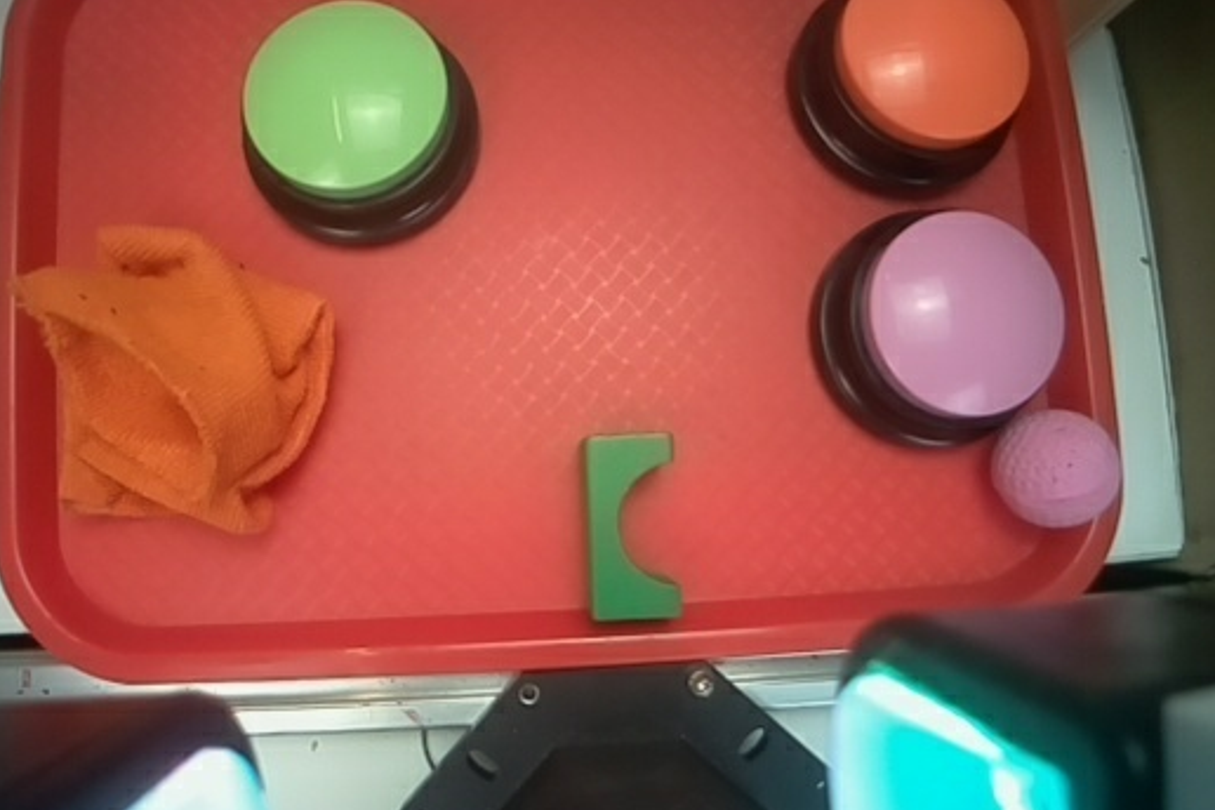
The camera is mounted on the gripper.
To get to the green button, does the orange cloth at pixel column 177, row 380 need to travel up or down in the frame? Up
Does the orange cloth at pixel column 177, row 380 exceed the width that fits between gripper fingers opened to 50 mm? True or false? True
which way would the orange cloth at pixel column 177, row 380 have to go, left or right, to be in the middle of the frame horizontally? Right
